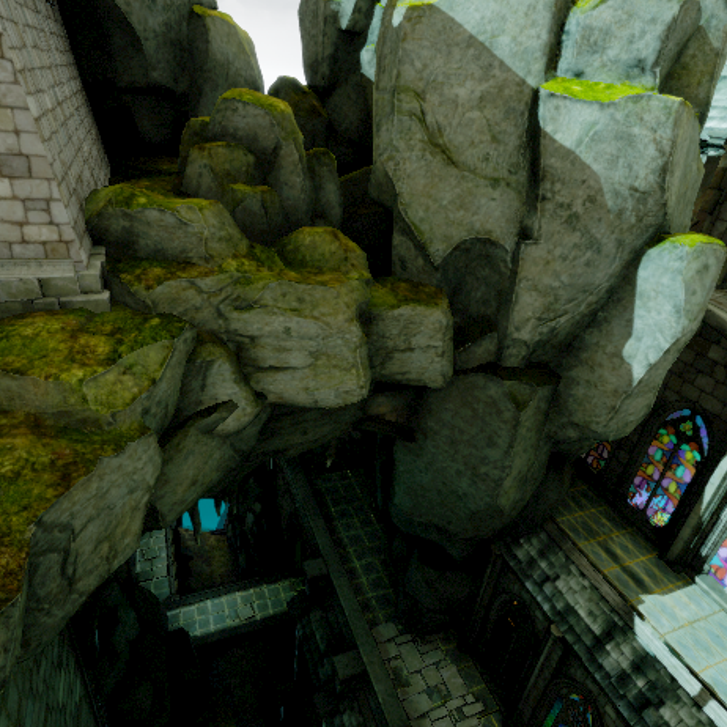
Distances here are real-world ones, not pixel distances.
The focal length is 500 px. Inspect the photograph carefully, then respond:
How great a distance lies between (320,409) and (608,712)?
11487 mm

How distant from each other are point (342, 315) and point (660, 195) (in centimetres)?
703

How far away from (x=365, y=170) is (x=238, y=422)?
10215 millimetres

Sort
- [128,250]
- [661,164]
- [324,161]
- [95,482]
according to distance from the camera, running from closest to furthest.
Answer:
[95,482]
[661,164]
[128,250]
[324,161]

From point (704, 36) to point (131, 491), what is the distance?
14306 millimetres

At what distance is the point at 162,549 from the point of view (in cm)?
3127

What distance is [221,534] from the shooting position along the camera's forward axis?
40058 millimetres

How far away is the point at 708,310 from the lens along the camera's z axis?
45.5 feet

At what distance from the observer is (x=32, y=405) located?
7719mm

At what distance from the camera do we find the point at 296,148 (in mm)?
13627

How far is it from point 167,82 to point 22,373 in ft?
46.5

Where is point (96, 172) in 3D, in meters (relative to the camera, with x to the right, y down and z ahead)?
(-7.87, -5.63, 15.26)

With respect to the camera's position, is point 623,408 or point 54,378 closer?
point 54,378

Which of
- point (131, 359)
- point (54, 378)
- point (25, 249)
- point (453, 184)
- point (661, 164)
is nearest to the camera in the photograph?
point (54, 378)

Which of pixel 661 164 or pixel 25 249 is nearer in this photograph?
pixel 25 249

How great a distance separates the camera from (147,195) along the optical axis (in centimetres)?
1142

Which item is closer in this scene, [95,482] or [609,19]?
[95,482]

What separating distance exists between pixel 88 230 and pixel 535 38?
10.2 m

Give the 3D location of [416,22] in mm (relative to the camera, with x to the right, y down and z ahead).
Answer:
(1184, -7565, 11441)

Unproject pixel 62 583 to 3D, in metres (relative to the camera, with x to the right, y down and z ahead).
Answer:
(-4.00, 2.93, 6.69)

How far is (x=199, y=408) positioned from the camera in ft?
34.0

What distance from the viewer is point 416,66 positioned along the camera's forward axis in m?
11.7

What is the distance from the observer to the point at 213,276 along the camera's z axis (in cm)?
1046
